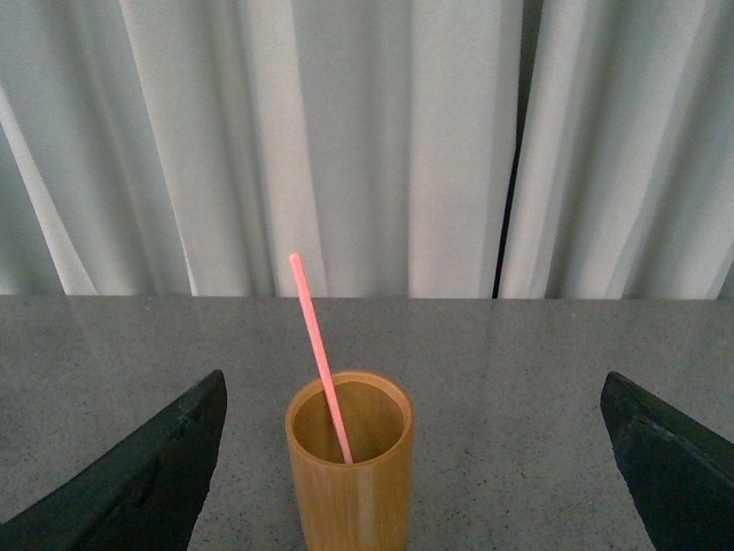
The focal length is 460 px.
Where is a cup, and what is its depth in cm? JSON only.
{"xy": [352, 505], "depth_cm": 27.0}
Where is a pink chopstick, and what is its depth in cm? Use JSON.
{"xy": [296, 266], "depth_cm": 30.4}
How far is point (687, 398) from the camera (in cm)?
47.6
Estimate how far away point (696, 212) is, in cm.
60.6
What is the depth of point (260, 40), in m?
0.49
